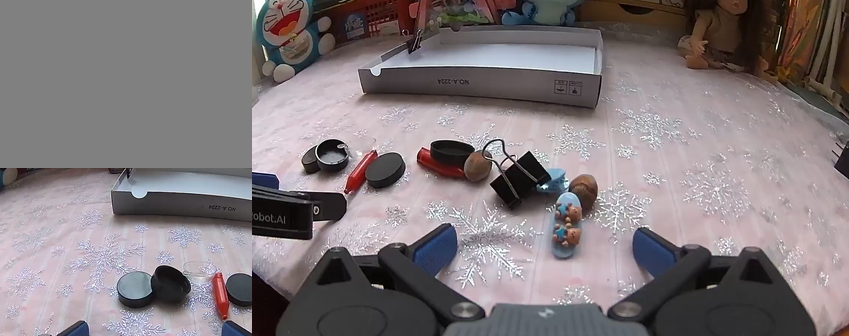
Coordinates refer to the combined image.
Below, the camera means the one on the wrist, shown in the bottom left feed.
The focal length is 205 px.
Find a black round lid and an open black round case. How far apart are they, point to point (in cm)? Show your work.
Black round lid: at (135, 292), depth ≈ 16.9 cm
Open black round case: at (170, 284), depth ≈ 16.9 cm
Offset across the image ≈ 3.0 cm
Depth offset = 16.9 - 16.9 = 0.0 cm
Total distance = √(offset across the image² + depth offset²) = √(3.0² + 0.0²) = 3.0 cm
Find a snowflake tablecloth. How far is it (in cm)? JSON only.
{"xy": [35, 255], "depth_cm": 21.8}
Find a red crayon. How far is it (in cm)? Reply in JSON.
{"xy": [220, 295], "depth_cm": 16.8}
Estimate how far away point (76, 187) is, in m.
0.37
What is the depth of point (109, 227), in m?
0.26
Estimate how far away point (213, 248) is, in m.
0.23
